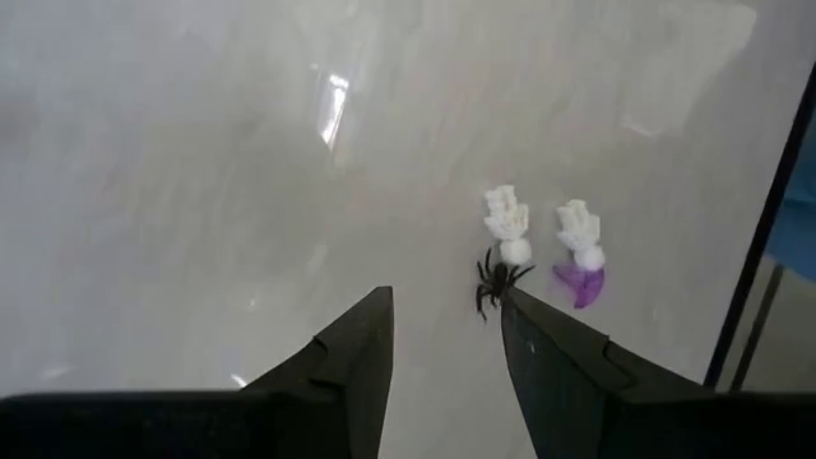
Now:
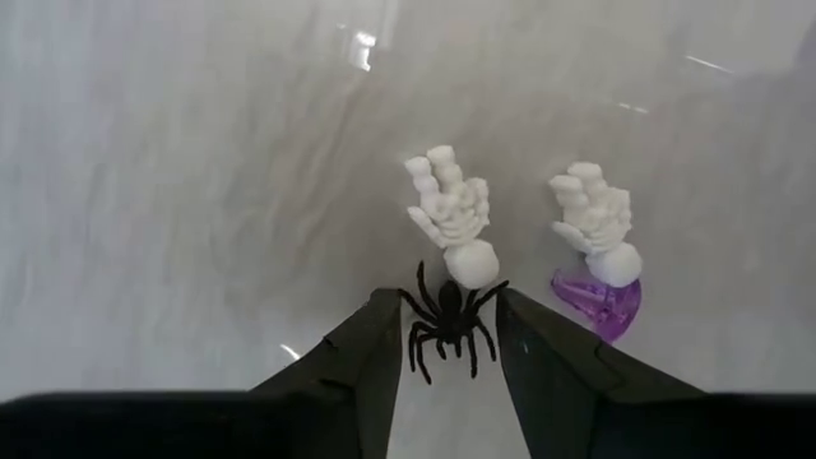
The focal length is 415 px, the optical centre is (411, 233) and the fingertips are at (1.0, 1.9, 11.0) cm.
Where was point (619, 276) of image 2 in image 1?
[592, 264]
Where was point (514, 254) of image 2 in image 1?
[536, 247]
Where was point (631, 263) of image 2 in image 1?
[599, 257]
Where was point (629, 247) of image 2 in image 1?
[598, 248]
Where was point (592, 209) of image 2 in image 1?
[579, 226]
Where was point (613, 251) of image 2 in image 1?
[590, 250]
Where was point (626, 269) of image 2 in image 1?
[596, 261]
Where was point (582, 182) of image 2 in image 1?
[575, 210]
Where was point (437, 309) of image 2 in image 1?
[493, 278]
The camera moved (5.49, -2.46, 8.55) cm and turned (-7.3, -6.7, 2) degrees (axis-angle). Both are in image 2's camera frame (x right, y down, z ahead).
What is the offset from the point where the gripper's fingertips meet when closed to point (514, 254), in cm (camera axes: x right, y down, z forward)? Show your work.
In image 1: (536, 247)
Lens distortion: small
Without the rotation = (536, 247) rotated by (7.3, 6.7, -2) degrees = (591, 188)
Shift in x = 591 - 514 = 77 px
Pixels from centre = 591 - 411 = 180 px
Depth = (focal length * move right - pixels from centre * move ahead) / shift = (415 * 5.49 - 180 * 8.55) / 77 = (2278.35 - 1539) / 77 = 739.35 / 77 = 9.6 cm
Right of the camera = (x - centre x) * depth / focal length = (514 - 411) * 9.6 / 415 = 2.4 cm
Down from the camera = (y - centre y) * depth / focal length = (254 - 233) * 9.6 / 415 = 0.5 cm
From the fingertips = (right, down, depth) - fingertips = (2.4, 0.5, 9.6) - (1.0, 1.9, 11.0) = (1.4, -1.4, -1.4) cm
Between the fingers? maybe
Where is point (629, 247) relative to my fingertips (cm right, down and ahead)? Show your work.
In image 1: (598, 248)
Lens distortion: small
Without the rotation = (598, 248) rotated by (7.3, 6.7, -2) degrees = (661, 186)
Shift in y = 186 - 247 = -61 px
Pixels from centre = 186 - 233 = -47 px
Depth = (focal length * move down - pixels from centre * move ahead) / shift = (415 * (-2.46) - (-47) * 8.55) / (-61) = (-1020.9 - (-401.85)) / (-61) = -619.05 / (-61) = 10.1 cm
Right of the camera = (x - centre x) * depth / focal length = (629 - 411) * 10.1 / 415 = 5.3 cm
Down from the camera = (y - centre y) * depth / focal length = (247 - 233) * 10.1 / 415 = 0.3 cm
From the fingertips = (right, down, depth) - fingertips = (5.3, 0.3, 10.1) - (1.0, 1.9, 11.0) = (4.3, -1.6, -0.9) cm
Between the fingers? maybe
